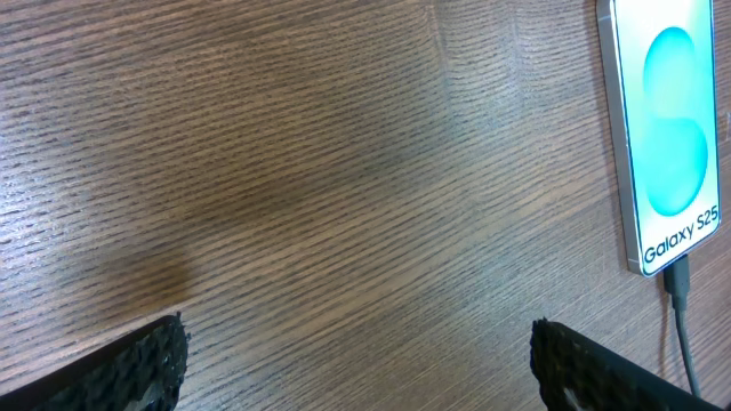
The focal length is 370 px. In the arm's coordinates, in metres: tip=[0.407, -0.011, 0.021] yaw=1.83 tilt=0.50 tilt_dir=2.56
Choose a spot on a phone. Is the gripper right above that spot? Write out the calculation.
Phone: at (656, 32)
Spot straight below the gripper: (324, 291)
Gap right in the picture ≈ 0.156 m
Gap up in the picture ≈ 0.105 m
Picture right, in the arm's axes = (cos(yaw), sin(yaw)) = (cos(1.83), sin(1.83)) = (-0.256, 0.967)
Picture up, in the arm's axes = (-sin(yaw), cos(yaw)) = (-0.967, -0.256)
Move = gap right × picture right + gap up × picture up = 0.156 × (-0.256, 0.967) + 0.105 × (-0.967, -0.256) = (-0.141, 0.124) m
Goal = tip + move = (0.407, -0.011) + (-0.141, 0.124) = (0.266, 0.113) m
Length of the move = √((-0.141)² + 0.124²) = 0.188 m
Lined up (within 0.02 m)? 0.188 ≥ 0.02, so no
